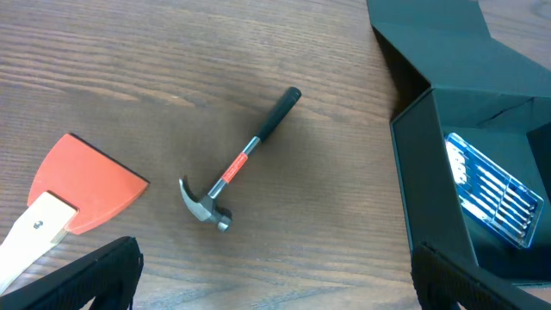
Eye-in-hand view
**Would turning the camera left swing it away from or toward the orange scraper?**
toward

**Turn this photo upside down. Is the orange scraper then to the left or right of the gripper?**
right

